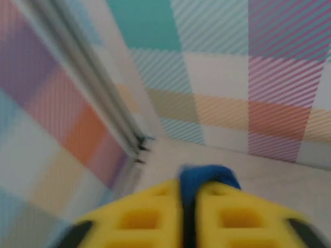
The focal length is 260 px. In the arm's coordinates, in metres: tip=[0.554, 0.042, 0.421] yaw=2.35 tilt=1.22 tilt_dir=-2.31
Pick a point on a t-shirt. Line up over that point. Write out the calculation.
T-shirt: at (204, 175)
Where the gripper would land: (189, 192)
Error right in the picture: about 0.007 m
Error up in the picture: about 0.000 m
Picture right, in the arm's axes = (cos(yaw), sin(yaw)) = (cos(2.35), sin(2.35)) = (-0.703, 0.711)
Picture up, in the arm's axes = (-sin(yaw), cos(yaw)) = (-0.711, -0.703)
Move = error right * picture right + error up * picture up = 0.007 * (-0.703, 0.711) + 0.000 * (-0.711, -0.703) = (-0.005, 0.005) m
Goal = tip + move = (0.554, 0.042) + (-0.005, 0.005) = (0.549, 0.047) m
Distance to move = sqrt((-0.005)^2 + 0.005^2) = 0.007 m
Already lined up (within 0.02 m)? 0.007 < 0.02, so yes
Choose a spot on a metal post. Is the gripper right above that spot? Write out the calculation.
Metal post: at (78, 67)
Where the gripper would land: (189, 192)
Error right in the picture: about -0.195 m
Error up in the picture: about 0.272 m
Picture right, in the arm's axes = (cos(yaw), sin(yaw)) = (cos(2.35), sin(2.35)) = (-0.703, 0.711)
Picture up, in the arm's axes = (-sin(yaw), cos(yaw)) = (-0.711, -0.703)
Move = error right * picture right + error up * picture up = -0.195 * (-0.703, 0.711) + 0.272 * (-0.711, -0.703) = (-0.056, -0.330) m
Goal = tip + move = (0.554, 0.042) + (-0.056, -0.330) = (0.498, -0.288) m
Distance to move = sqrt((-0.056)^2 + (-0.330)^2) = 0.335 m
Lined up (within 0.02 m)? 0.335 >= 0.02, so no
